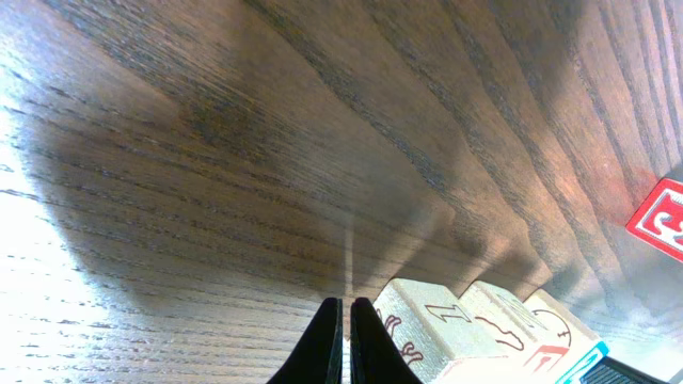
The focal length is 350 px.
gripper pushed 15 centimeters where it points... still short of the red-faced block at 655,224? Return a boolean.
false
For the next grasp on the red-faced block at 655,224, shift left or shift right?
right
